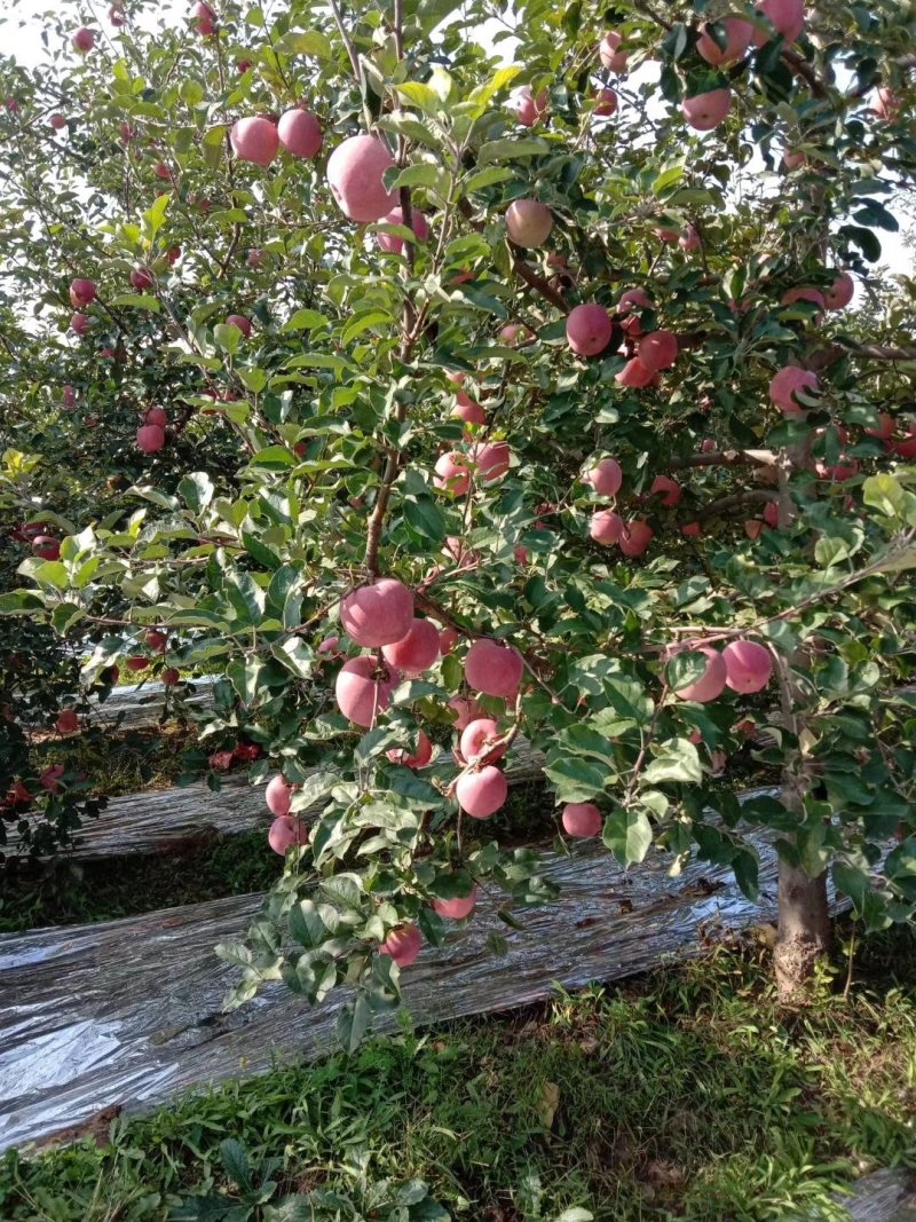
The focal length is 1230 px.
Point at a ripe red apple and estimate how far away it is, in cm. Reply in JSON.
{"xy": [361, 179], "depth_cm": 113.2}
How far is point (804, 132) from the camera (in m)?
1.409
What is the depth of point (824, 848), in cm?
125.6
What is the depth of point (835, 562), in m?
1.149
